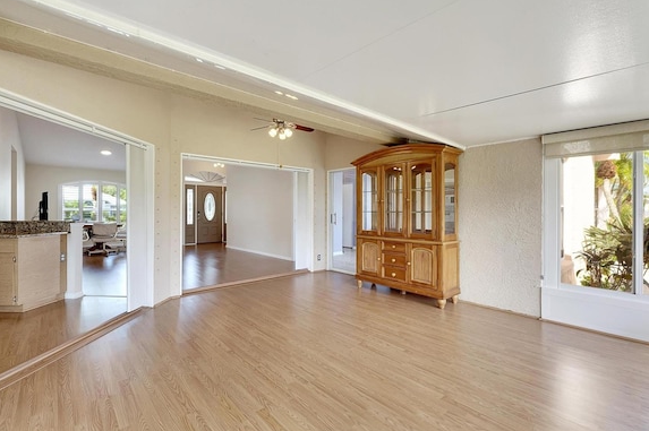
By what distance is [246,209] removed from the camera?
858 centimetres

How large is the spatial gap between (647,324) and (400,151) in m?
3.16

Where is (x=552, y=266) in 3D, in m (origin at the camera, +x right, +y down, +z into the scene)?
(2.72, 0.61, 3.62)

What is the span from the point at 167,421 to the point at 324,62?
245cm

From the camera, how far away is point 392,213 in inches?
179

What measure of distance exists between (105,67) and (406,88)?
7.11ft

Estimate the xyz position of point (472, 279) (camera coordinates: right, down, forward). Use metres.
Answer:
(2.08, 0.91, 4.23)

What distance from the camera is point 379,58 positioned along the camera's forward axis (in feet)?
5.98

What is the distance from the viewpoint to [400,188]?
14.5 ft

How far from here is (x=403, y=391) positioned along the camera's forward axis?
7.01 ft

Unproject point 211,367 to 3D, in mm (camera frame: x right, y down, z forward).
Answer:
(-930, 1240, 2398)

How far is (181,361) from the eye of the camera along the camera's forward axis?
247 cm

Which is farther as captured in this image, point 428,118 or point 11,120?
point 11,120

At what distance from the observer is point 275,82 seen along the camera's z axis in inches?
87.1

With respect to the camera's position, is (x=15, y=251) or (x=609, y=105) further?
(x=15, y=251)

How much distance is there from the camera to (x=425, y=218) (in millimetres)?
4202

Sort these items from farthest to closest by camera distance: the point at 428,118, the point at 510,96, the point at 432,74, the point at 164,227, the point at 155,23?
the point at 164,227
the point at 428,118
the point at 510,96
the point at 432,74
the point at 155,23

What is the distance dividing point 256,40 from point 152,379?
248 centimetres

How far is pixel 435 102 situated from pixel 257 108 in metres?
1.62

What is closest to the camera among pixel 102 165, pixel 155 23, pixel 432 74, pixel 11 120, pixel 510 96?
pixel 155 23

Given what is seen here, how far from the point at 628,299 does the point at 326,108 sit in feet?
12.1

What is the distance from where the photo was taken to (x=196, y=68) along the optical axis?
2.15 m

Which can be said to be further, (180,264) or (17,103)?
(180,264)
